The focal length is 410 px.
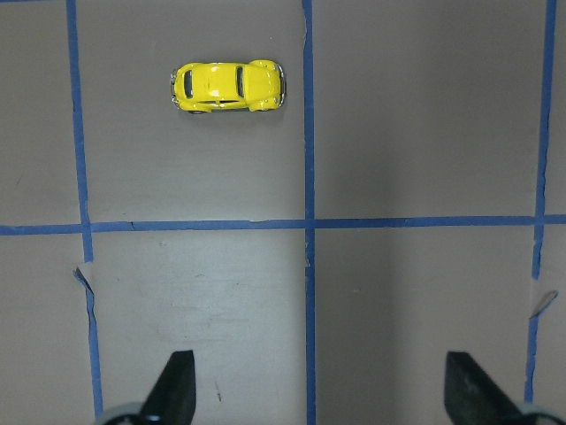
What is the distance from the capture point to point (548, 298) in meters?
0.44

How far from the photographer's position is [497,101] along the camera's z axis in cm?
42.0

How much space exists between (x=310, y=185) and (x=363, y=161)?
0.197 feet

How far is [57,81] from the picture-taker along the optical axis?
0.42 meters

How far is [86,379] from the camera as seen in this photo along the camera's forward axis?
0.46 m

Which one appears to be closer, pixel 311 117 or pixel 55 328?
pixel 311 117

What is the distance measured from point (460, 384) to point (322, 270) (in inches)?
12.28

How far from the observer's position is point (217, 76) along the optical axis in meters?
0.40

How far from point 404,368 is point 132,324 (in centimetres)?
30.7

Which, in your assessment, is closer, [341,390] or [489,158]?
[489,158]

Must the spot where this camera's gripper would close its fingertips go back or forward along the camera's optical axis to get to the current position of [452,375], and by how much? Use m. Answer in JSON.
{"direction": "back", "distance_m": 0.021}

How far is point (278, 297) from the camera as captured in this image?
44.8 centimetres

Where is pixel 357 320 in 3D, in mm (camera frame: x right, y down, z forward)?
(78, 119, 450)

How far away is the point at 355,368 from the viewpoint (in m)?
0.46

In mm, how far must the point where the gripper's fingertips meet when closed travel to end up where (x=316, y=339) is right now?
305

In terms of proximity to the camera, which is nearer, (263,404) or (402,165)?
(402,165)

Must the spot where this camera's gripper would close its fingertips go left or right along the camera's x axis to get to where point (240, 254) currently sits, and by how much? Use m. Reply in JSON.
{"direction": "left", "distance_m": 0.063}

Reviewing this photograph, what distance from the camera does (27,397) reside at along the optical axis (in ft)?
1.53

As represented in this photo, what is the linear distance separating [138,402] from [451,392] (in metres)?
0.43

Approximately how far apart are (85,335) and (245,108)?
308 mm

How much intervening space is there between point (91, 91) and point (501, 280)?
1.576 feet

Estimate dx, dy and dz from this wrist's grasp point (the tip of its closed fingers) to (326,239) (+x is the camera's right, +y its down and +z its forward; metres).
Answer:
(0.031, -0.029, 0.279)

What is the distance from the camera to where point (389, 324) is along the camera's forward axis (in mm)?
450

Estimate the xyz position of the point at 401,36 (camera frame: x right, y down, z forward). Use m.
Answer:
(0.117, -0.177, 0.415)

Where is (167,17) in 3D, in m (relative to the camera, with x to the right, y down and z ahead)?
(-0.122, -0.199, 0.417)
